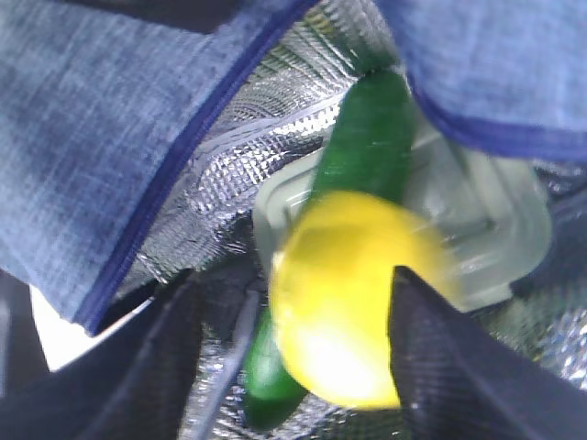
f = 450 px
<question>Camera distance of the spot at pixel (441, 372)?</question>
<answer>7.9 cm</answer>
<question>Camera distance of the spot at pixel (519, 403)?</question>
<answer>6.3 cm</answer>
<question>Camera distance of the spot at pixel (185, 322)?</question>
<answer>10.0 cm</answer>
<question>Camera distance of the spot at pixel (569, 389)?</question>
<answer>6.7 cm</answer>
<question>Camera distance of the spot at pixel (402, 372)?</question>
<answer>10.2 cm</answer>
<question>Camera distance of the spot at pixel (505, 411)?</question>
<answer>6.1 cm</answer>
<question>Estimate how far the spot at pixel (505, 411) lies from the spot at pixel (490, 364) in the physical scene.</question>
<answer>1.5 cm</answer>
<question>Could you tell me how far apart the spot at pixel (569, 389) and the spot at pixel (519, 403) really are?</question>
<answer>1.0 cm</answer>
